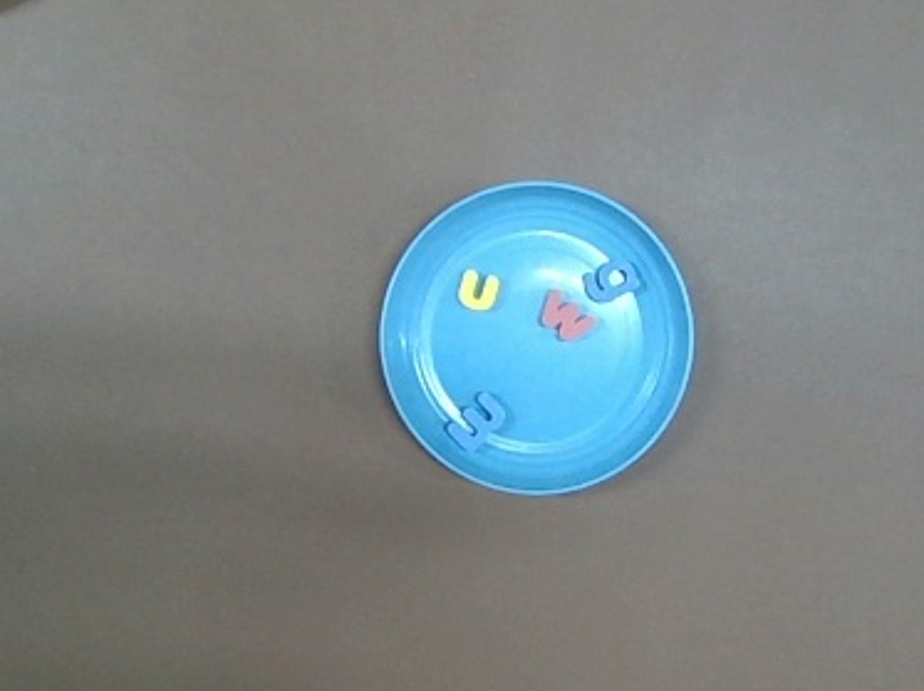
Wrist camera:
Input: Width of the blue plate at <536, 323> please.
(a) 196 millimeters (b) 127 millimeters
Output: (a) 196 millimeters
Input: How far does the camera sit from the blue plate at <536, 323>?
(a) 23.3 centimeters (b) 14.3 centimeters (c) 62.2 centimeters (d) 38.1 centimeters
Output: (c) 62.2 centimeters
